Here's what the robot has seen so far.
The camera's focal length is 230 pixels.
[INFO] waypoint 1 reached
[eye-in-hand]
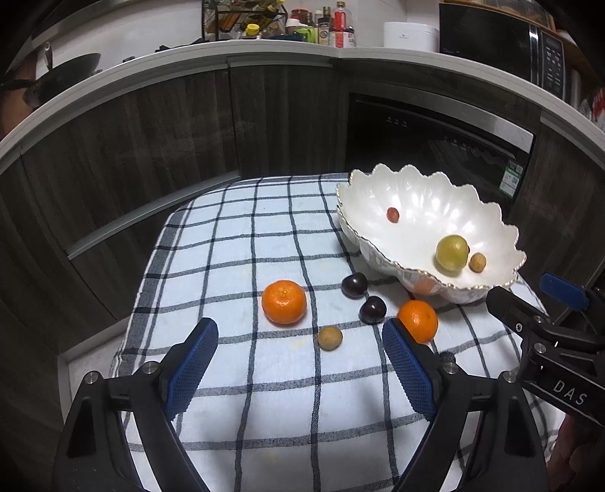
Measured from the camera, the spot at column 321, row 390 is 17.6 centimeters away.
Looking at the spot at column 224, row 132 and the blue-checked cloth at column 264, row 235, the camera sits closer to the blue-checked cloth at column 264, row 235.
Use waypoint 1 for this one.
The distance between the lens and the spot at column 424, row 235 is 32.3 centimeters.
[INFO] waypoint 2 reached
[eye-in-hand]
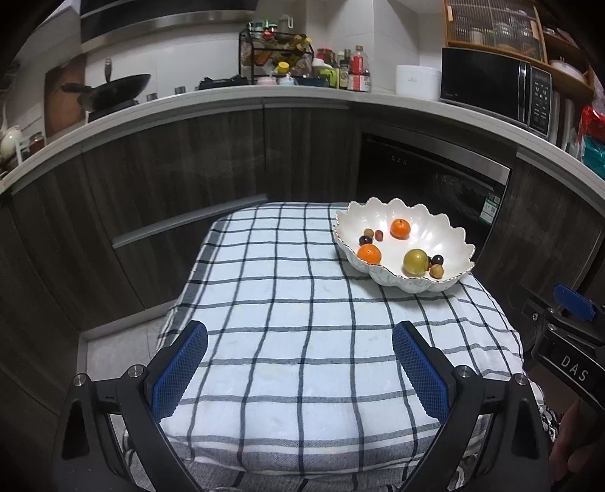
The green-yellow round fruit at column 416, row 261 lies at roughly 36.5 centimeters from the camera.
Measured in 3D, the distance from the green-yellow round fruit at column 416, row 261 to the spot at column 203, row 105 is 67.8 centimeters.
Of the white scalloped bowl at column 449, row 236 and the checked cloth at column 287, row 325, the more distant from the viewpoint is the white scalloped bowl.
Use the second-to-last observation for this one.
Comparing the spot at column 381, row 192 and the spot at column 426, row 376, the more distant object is the spot at column 381, row 192.
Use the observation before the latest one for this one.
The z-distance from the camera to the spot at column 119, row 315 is 61.1 centimeters.
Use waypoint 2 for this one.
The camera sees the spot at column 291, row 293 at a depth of 36.9 centimeters.
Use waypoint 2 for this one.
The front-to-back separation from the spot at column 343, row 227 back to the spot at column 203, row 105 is 7.4 centimeters.
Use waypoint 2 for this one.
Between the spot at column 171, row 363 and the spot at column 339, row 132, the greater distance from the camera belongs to the spot at column 339, row 132.
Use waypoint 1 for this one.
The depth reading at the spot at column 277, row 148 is 67.2 centimeters.
